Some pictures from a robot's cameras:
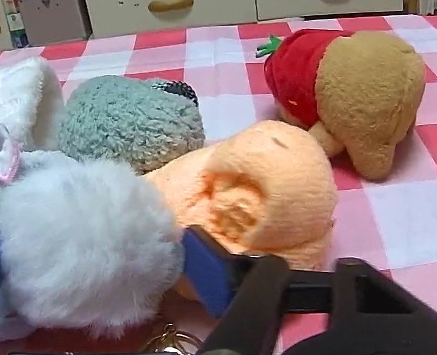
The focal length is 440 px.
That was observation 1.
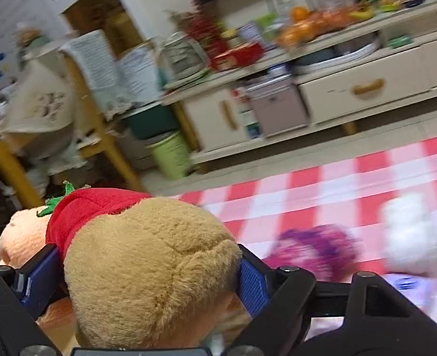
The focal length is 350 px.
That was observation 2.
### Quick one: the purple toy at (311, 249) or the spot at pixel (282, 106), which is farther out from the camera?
The spot at pixel (282, 106).

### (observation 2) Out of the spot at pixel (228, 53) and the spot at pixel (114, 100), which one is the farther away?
The spot at pixel (114, 100).

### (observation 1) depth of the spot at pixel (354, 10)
Around 132.2 centimetres.

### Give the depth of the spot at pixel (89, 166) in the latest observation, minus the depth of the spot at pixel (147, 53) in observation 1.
157.9 centimetres.

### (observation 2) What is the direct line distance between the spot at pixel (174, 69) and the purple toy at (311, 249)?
Around 139.8 centimetres.

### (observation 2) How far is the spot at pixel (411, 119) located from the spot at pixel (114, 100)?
Around 133.5 centimetres.

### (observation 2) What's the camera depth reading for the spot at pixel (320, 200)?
Around 44.2 centimetres.

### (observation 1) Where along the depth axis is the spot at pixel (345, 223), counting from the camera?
Around 23.6 centimetres.

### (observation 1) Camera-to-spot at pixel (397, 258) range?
Around 21.4 centimetres.

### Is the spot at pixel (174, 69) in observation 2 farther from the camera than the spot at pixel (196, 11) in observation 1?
Yes.

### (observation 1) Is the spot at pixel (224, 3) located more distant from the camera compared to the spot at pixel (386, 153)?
Yes.

